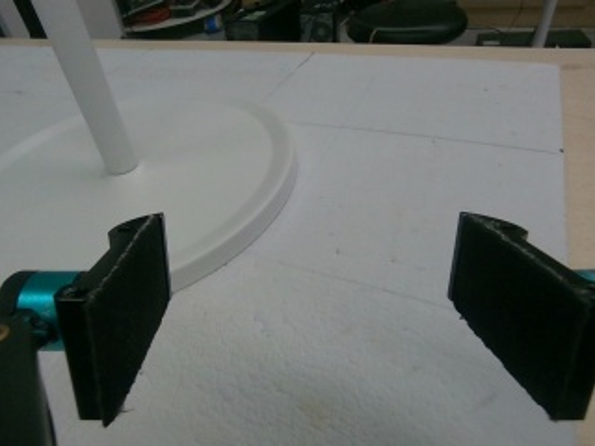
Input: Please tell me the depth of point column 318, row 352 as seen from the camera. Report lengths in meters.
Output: I'd say 0.145 meters.
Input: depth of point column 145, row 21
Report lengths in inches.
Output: About 63.6 inches from the camera.
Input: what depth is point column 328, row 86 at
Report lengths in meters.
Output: 0.318 meters, roughly.
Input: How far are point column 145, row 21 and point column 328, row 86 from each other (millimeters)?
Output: The distance is about 1624 millimeters.
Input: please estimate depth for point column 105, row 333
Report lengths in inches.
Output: It's about 2.6 inches away.
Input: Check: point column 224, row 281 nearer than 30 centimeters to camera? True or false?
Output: True
